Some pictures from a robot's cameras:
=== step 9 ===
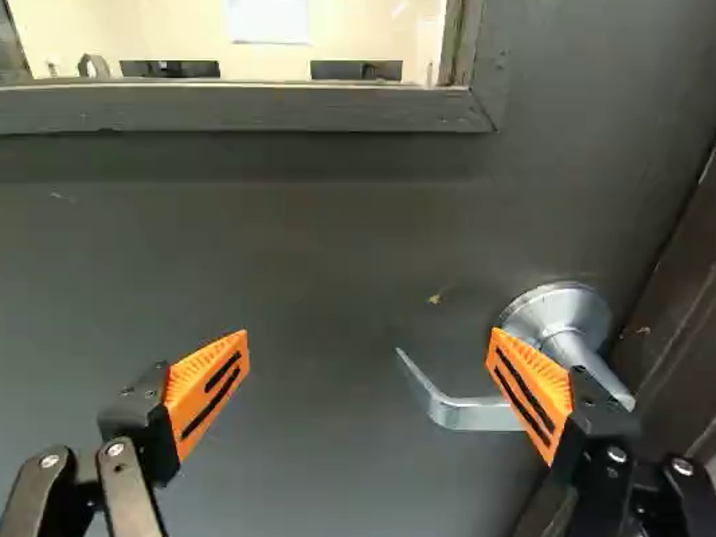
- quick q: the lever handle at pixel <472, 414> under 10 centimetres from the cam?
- no
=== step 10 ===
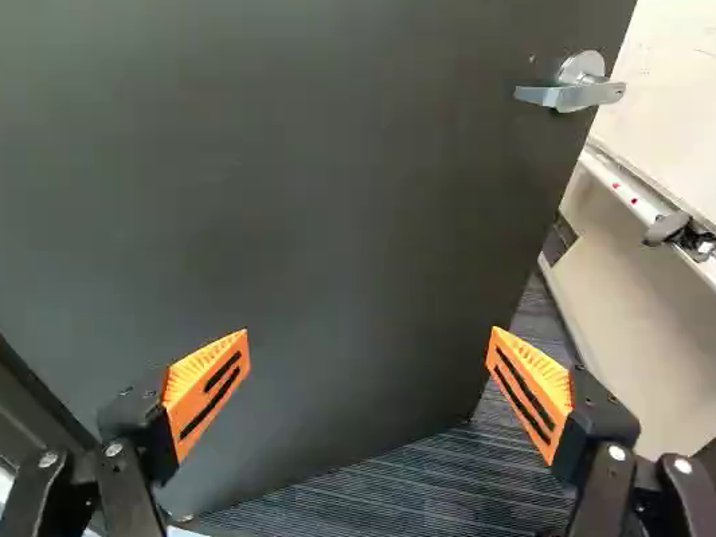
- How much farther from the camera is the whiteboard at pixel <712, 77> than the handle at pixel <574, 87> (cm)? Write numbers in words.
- thirty centimetres
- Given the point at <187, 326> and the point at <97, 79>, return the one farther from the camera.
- the point at <187, 326>
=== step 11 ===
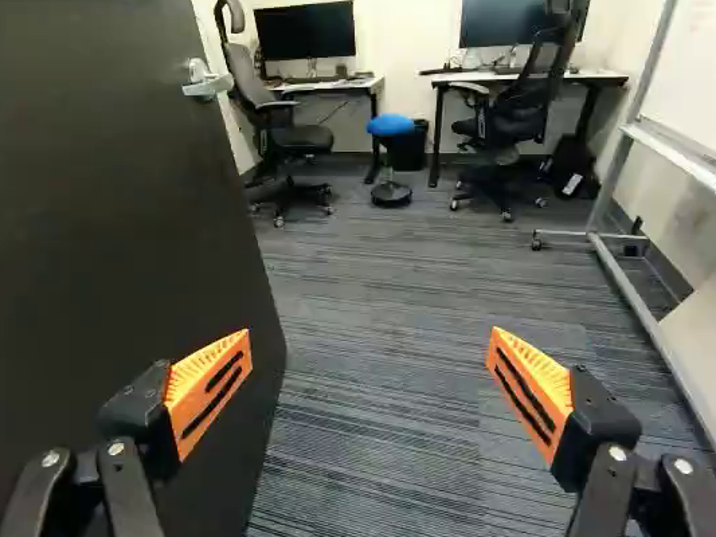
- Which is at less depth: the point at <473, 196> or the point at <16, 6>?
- the point at <16, 6>
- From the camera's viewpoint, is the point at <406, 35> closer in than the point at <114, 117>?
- no
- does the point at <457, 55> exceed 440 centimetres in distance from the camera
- no
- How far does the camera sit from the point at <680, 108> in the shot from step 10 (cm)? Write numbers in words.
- eighty-one centimetres
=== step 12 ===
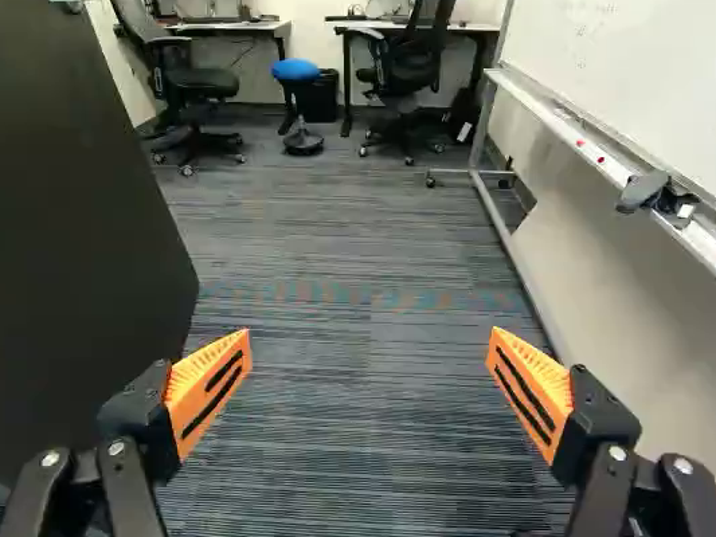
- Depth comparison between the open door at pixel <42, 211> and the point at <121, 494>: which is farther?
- the open door at pixel <42, 211>
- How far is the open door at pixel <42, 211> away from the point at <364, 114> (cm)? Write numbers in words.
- three hundred one centimetres
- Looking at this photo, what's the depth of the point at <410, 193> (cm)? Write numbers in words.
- two hundred centimetres
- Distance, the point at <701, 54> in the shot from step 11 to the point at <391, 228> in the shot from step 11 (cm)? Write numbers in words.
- one hundred fifty centimetres
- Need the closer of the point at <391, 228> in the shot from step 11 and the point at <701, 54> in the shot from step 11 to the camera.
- the point at <701, 54> in the shot from step 11
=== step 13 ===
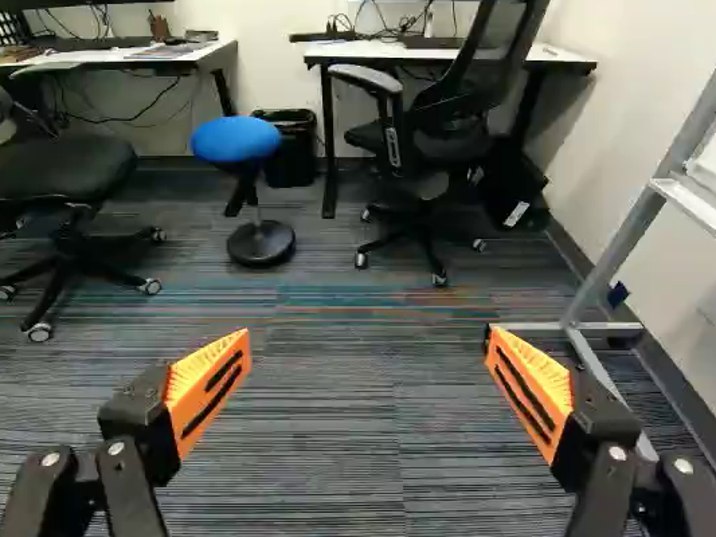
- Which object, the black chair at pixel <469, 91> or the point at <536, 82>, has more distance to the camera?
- the point at <536, 82>
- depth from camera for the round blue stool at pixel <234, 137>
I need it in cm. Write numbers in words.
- one hundred nine centimetres
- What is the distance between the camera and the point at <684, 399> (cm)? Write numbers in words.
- ninety-four centimetres
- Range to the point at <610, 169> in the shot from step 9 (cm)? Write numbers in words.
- nineteen centimetres
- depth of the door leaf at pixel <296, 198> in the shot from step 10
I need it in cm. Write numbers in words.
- forty-four centimetres
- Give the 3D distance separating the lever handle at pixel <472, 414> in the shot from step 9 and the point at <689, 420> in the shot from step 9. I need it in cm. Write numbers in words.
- sixteen centimetres
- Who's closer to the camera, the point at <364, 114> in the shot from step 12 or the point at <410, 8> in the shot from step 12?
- the point at <410, 8> in the shot from step 12
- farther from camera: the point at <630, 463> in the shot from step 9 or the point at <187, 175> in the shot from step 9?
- the point at <187, 175> in the shot from step 9
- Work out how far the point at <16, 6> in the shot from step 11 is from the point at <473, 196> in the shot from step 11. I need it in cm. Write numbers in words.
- two hundred thirty-five centimetres
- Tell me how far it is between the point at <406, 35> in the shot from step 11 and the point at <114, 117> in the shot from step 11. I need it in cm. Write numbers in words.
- two hundred seventy-five centimetres
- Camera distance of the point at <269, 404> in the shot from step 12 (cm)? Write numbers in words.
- one hundred one centimetres
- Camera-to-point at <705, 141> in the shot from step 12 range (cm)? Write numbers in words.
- fifty-six centimetres
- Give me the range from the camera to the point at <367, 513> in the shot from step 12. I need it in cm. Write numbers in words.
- eighty-one centimetres
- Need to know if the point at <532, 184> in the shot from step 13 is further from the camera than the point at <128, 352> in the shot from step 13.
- yes
